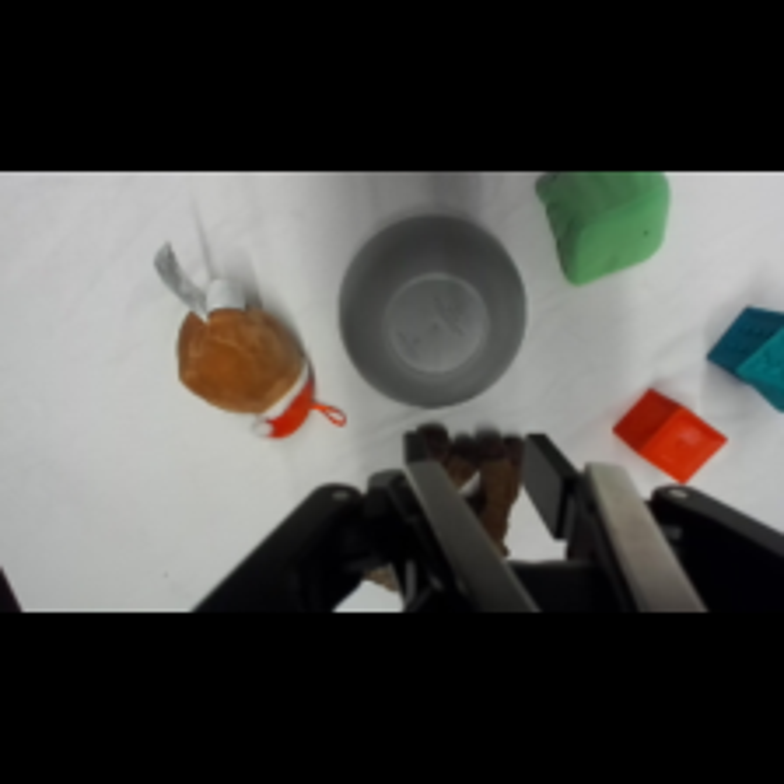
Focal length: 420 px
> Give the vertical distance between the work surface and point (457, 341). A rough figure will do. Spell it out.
Sixty-seven millimetres.
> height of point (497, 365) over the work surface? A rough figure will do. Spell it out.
Forty-five millimetres.
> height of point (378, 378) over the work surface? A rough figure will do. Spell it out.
Fifty millimetres.
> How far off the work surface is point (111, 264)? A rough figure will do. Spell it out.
Zero millimetres.
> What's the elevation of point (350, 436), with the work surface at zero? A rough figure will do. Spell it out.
Zero millimetres.
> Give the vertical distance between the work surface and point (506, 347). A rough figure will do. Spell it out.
Forty-six millimetres.
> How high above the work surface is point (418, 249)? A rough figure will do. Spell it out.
Forty-six millimetres.
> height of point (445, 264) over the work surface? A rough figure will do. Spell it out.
Fifty-four millimetres.
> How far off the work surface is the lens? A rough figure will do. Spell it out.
Four hundred nine millimetres.
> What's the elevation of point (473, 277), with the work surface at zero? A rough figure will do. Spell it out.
Fifty-five millimetres.
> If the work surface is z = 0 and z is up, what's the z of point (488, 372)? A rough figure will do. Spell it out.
Forty-eight millimetres.
